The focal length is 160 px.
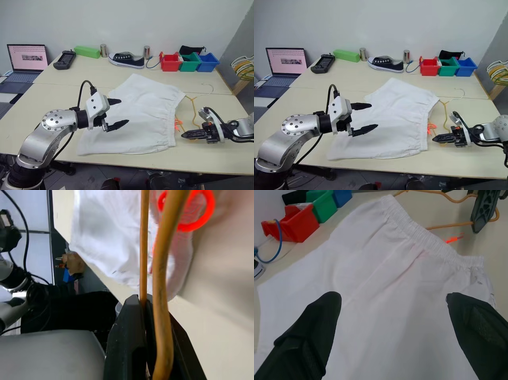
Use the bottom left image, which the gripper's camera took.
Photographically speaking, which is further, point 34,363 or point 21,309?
point 21,309

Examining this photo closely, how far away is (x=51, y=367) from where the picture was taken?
26.9 cm

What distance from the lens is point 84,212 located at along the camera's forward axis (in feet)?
0.970

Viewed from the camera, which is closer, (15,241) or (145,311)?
(145,311)

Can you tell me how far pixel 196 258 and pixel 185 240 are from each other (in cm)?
2.0

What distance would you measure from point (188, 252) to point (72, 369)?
0.264 metres

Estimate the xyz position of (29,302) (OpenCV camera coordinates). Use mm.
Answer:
(-257, 46, 418)

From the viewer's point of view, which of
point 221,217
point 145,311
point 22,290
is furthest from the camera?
point 22,290

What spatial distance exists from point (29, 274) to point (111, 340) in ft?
1.387

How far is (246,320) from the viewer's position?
114 millimetres

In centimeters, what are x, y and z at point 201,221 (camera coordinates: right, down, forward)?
(6.0, -5.0, 12.2)

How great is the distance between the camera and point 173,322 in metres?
0.070

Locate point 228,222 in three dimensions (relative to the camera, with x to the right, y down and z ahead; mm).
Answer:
(77, -47, 116)

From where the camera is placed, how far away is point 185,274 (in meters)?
0.152

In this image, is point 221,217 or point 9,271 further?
point 9,271

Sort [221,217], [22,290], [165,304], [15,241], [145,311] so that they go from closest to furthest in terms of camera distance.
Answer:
[165,304], [145,311], [221,217], [15,241], [22,290]

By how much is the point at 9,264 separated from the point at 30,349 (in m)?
0.191

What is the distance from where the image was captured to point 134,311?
0.073 metres

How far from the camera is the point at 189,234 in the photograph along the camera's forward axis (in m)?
0.136

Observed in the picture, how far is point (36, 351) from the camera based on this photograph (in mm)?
297

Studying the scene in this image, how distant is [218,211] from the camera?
0.118 metres

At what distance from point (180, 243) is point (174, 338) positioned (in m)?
0.099

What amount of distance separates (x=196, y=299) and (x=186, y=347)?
0.320ft
